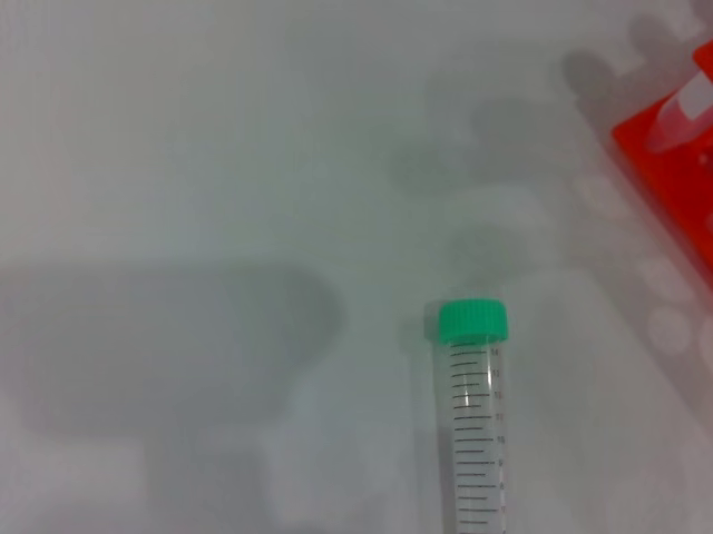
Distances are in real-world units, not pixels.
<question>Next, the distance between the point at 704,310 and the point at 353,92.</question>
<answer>The straight-line distance between the point at 704,310 and the point at 353,92 is 5.9 in.</answer>
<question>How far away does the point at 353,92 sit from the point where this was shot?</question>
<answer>The z-distance from the camera to the point at 353,92 is 9.9 in.</answer>
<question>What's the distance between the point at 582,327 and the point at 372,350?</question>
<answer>The point at 582,327 and the point at 372,350 are 3.0 in apart.</answer>
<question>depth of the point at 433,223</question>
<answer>The point at 433,223 lies at roughly 9.4 in from the camera.</answer>
